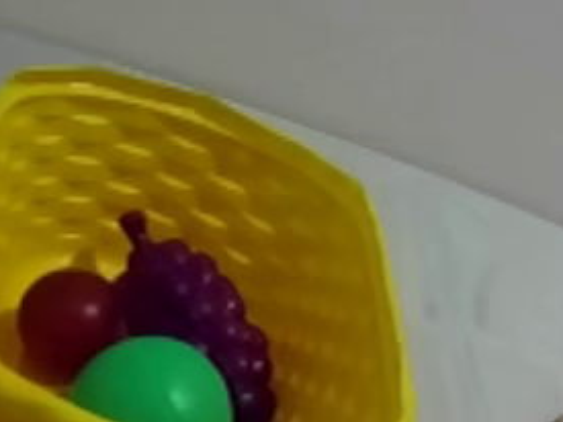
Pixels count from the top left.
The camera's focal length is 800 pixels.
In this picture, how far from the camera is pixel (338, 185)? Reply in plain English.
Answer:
In camera coordinates, pixel (338, 185) has a depth of 38.2 cm.
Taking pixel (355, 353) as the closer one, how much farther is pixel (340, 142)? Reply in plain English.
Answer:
The distance from the camera to pixel (340, 142) minus the distance to pixel (355, 353) comes out to 35.6 cm.
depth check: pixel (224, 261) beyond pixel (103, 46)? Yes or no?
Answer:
No.
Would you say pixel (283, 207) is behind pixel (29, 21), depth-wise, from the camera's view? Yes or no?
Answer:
No.
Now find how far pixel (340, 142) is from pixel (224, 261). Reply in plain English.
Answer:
The Euclidean distance from pixel (224, 261) to pixel (340, 142) measures 29.1 cm.
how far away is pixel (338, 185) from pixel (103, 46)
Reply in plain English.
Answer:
Between pixel (103, 46) and pixel (338, 185), the distance is 36.2 cm.
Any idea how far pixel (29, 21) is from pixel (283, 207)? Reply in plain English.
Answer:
Pixel (29, 21) and pixel (283, 207) are 38.0 cm apart.
